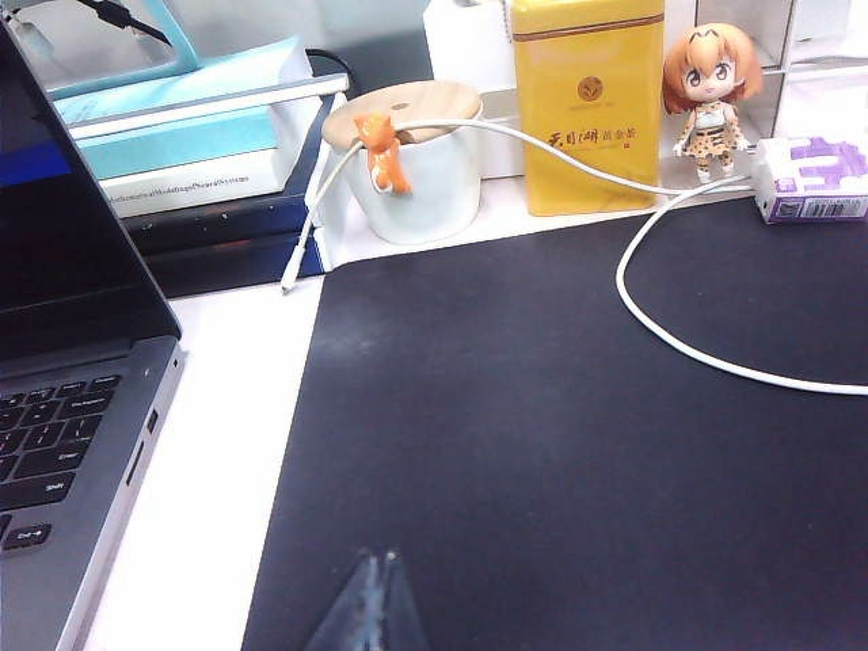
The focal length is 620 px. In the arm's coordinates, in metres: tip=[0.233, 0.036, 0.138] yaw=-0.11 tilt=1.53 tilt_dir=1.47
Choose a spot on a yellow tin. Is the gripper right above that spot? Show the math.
Yellow tin: at (586, 102)
Going straight down, the gripper lands: below the picture
Offset right in the picture ≈ 0.084 m
Offset up in the picture ≈ 0.321 m
Picture right, in the arm's axes = (cos(yaw), sin(yaw)) = (cos(-0.11), sin(-0.11)) = (0.994, -0.110)
Picture up, in the arm's axes = (-sin(yaw), cos(yaw)) = (0.110, 0.994)
Move = offset right · picture right + offset up · picture up = 0.084 · (0.994, -0.110) + 0.321 · (0.110, 0.994) = (0.119, 0.310) m
Goal = tip + move = (0.233, 0.036) + (0.119, 0.310) = (0.352, 0.346) m
Distance to move = √(0.119² + 0.310²) = 0.332 m
Lined up (within 0.02 m)? 0.332 ≥ 0.02, so no
